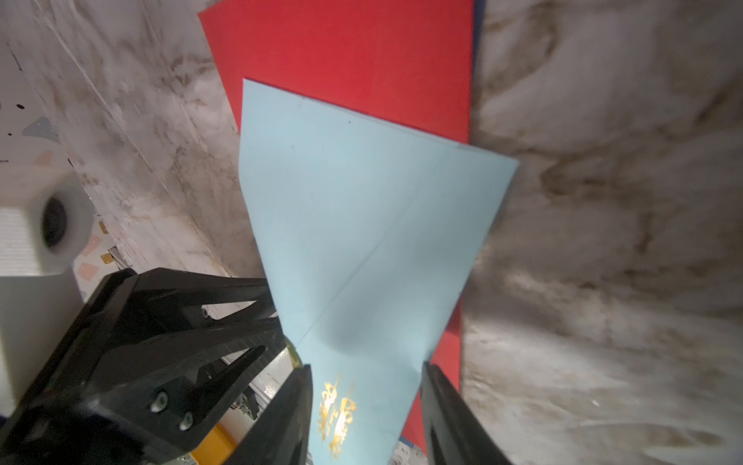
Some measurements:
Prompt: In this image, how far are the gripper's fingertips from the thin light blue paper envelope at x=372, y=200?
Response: 2.4 in

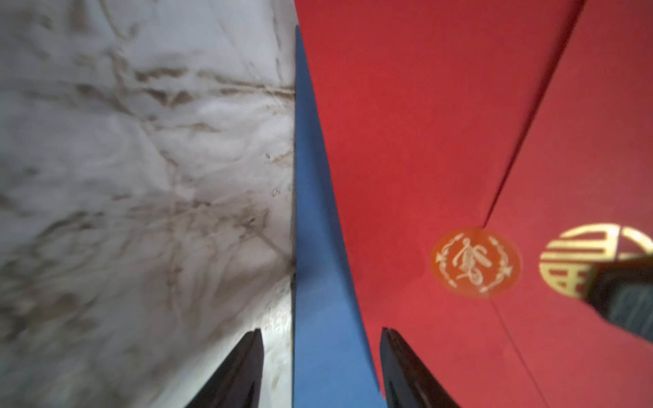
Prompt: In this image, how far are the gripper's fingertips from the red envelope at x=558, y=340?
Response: 5.2 in

